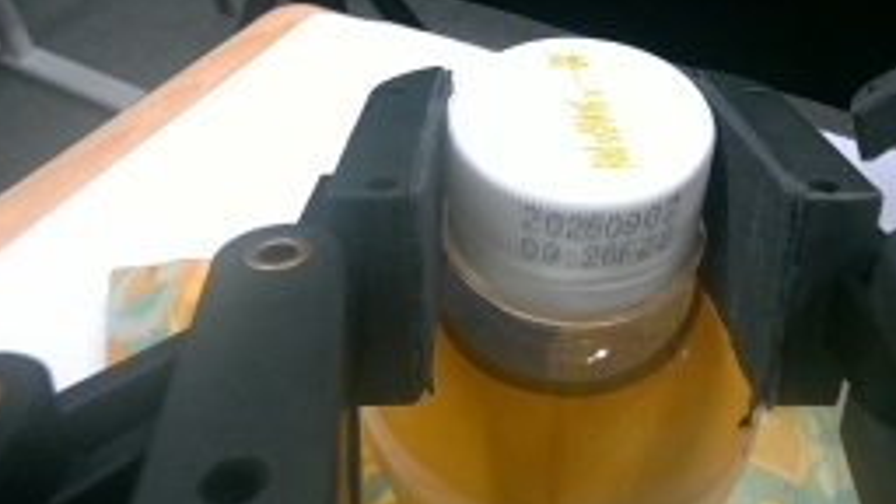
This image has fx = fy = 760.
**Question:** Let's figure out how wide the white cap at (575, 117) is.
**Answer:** 3.1cm

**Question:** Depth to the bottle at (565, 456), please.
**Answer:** 9.8cm

